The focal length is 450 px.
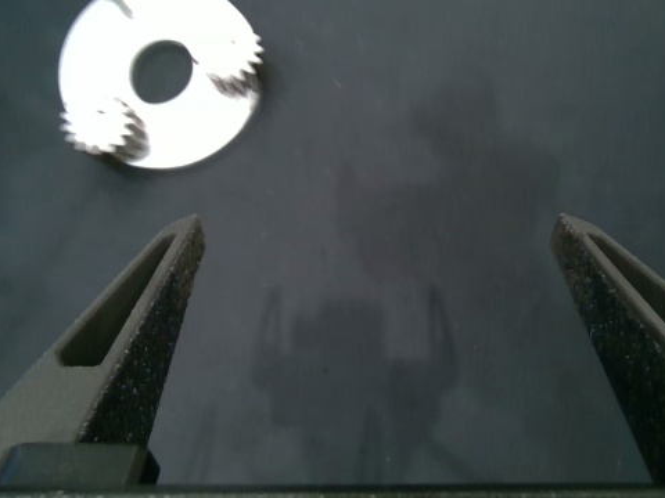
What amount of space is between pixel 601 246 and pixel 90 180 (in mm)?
317

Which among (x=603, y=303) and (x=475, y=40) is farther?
(x=475, y=40)

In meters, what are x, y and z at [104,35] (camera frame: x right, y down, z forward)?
(-0.162, -0.153, 0.320)

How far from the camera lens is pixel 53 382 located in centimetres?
7.3

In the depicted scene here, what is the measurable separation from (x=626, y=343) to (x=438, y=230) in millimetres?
213

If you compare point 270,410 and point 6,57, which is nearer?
point 270,410

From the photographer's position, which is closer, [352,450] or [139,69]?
[352,450]

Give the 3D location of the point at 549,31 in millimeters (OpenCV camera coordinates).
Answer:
(153, -154, 314)

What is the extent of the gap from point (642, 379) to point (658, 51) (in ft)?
1.061

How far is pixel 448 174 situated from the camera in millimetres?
305

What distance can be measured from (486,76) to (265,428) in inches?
11.10

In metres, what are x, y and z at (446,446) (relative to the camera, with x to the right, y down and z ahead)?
(0.073, 0.126, 0.285)

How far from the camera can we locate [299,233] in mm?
305

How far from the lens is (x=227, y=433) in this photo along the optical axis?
0.957ft

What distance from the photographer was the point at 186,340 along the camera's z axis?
0.300 metres

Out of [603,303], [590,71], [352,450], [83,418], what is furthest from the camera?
[590,71]

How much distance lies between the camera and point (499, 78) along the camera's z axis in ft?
1.023

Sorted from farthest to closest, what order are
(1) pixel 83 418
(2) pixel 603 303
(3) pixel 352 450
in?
(3) pixel 352 450
(2) pixel 603 303
(1) pixel 83 418

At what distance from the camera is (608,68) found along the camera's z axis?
0.310 metres

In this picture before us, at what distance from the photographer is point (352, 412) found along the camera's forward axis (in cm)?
29.0

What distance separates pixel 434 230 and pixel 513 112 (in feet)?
0.327

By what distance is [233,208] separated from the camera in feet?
1.012

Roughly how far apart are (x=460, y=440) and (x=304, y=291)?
0.139 m
